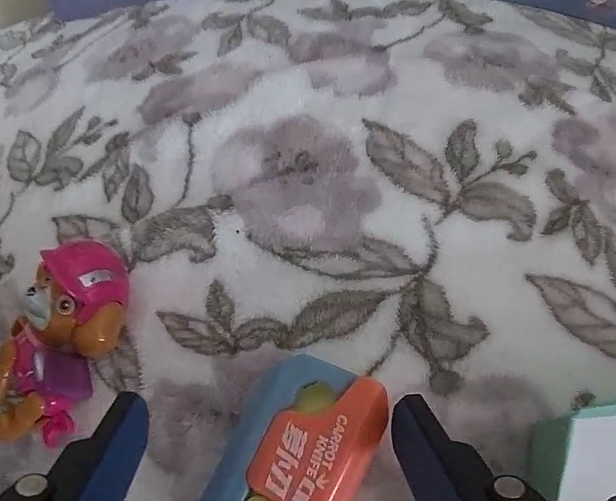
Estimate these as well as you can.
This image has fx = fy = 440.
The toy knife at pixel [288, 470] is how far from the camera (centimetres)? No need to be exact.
11 centimeters
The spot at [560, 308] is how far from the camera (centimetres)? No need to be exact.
14 centimeters
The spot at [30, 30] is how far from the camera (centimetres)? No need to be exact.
29 centimeters
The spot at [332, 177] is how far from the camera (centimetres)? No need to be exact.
18 centimeters
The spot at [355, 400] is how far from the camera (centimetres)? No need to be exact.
12 centimeters
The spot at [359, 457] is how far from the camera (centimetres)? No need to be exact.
11 centimeters
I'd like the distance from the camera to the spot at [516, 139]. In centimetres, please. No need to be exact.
18 centimeters
